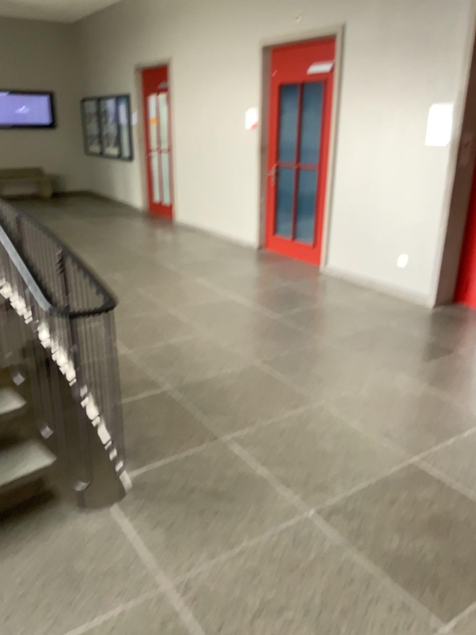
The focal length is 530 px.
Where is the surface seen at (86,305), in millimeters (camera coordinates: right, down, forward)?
(-771, -28, 2695)

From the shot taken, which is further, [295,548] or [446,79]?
[446,79]

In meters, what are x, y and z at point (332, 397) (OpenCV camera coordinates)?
(0.60, 0.54, 3.29)

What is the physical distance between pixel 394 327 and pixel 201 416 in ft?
6.77

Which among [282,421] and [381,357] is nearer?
[282,421]

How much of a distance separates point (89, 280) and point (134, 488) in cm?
107

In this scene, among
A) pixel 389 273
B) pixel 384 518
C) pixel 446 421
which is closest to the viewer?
pixel 384 518

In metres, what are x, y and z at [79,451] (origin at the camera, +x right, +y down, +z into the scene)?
(-0.71, 0.63, 2.35)

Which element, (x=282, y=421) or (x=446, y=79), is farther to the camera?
(x=446, y=79)

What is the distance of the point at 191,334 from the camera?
4.19 m

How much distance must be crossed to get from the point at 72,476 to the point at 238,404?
1177mm

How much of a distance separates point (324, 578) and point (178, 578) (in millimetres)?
541

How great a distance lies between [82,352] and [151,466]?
2.38 ft

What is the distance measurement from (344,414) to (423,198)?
2453 mm

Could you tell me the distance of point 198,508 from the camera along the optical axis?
2293 mm

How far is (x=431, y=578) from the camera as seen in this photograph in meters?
1.95

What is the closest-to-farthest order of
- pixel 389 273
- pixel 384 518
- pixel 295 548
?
1. pixel 295 548
2. pixel 384 518
3. pixel 389 273

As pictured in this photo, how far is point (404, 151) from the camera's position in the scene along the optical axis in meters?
4.70

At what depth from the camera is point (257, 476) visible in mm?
2510

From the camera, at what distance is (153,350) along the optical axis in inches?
154

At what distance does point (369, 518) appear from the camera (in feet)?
7.40

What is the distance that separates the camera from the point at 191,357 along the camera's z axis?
3797 mm

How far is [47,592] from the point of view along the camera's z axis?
73.8 inches
